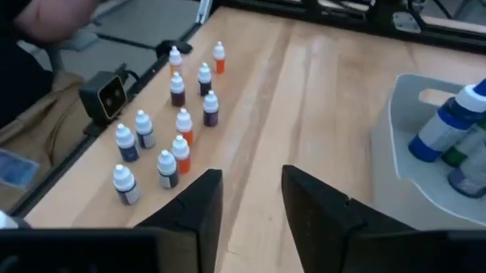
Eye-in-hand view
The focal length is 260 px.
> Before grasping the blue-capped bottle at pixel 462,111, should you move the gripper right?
Yes.
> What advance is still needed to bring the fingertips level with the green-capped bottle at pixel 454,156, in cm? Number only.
17.9
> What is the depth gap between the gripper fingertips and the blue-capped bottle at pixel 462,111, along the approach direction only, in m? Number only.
0.159
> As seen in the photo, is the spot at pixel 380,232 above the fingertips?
No.
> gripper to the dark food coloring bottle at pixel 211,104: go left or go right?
left
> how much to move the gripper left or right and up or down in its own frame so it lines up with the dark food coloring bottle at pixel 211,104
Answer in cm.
left 3.1, down 2.6
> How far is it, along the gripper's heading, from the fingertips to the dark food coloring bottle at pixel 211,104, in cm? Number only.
21.2
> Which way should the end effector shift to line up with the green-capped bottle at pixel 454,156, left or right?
right
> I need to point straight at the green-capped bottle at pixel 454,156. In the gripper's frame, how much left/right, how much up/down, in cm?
right 25.5, down 8.0
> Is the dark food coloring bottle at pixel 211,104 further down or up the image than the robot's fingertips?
Up.
